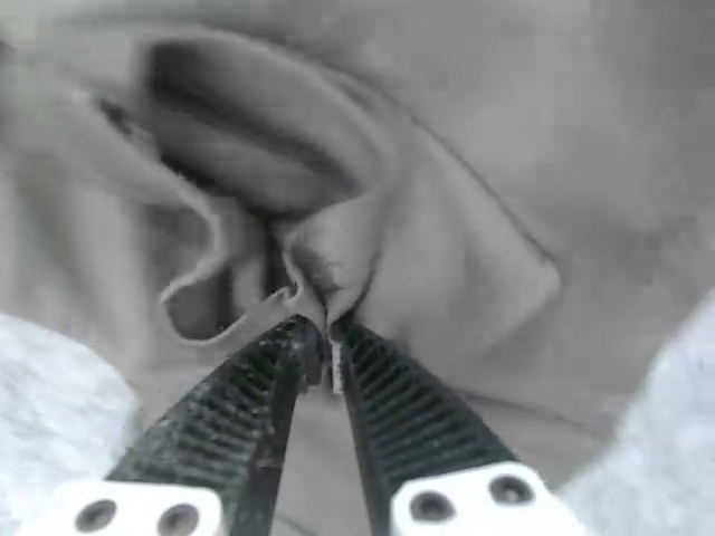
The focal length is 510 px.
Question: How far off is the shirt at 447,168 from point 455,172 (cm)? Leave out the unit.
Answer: 0.2

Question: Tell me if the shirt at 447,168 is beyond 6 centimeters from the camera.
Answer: yes

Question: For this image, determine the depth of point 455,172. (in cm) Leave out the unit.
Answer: 12.7

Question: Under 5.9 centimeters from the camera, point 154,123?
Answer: no

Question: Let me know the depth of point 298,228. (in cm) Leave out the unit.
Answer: 12.9

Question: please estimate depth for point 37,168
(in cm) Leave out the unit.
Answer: 11.9

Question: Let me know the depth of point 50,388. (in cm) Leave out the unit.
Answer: 13.8

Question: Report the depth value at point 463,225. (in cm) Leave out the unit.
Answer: 13.0

